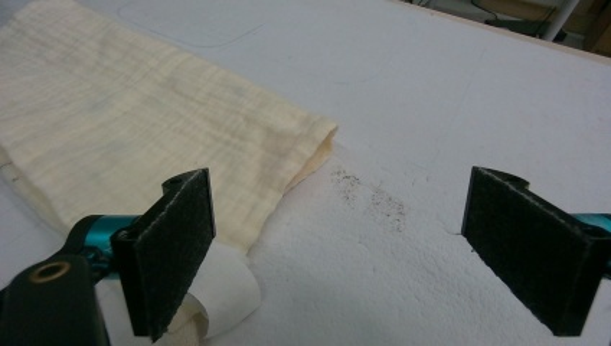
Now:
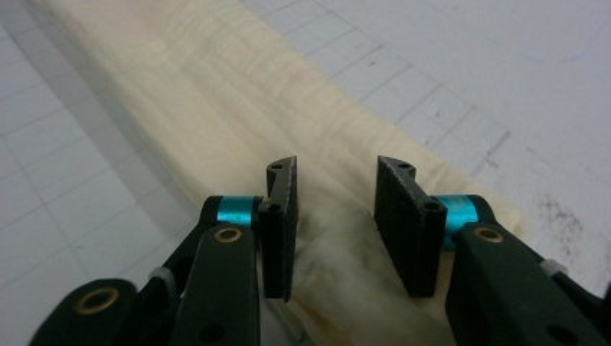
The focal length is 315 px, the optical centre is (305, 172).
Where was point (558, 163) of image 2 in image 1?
[349, 146]
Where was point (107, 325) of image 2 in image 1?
on the gripper
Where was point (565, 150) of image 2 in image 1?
[355, 137]
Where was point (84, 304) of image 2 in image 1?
on the gripper
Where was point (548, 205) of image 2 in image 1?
[338, 173]
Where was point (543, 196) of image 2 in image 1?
[336, 168]
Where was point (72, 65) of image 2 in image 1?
out of view
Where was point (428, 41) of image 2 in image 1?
[266, 83]
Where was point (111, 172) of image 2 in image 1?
[17, 209]
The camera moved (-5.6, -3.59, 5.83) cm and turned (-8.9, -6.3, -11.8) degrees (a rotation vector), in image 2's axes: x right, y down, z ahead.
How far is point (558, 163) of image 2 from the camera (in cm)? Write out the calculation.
Same point in image 1: (349, 146)
Lens distortion: small
Corrected for the turn = (349, 146) rotated by (8.9, 6.3, 11.8) degrees = (396, 109)
Disparity in x = 396 - 558 = -162 px
Pixels from centre = 396 - 305 = 91 px
Depth = (focal length * move right - pixels from centre * move ahead) / disparity = (315 * (-5.6) - 91 * 5.83) / (-162) = (-1764 - 530.53) / (-162) = -2294.53 / (-162) = 14.2 cm
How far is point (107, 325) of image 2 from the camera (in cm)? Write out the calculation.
Same point in image 1: it moves with the camera, so can't triangulate
Depth by eye: about 4.7 cm
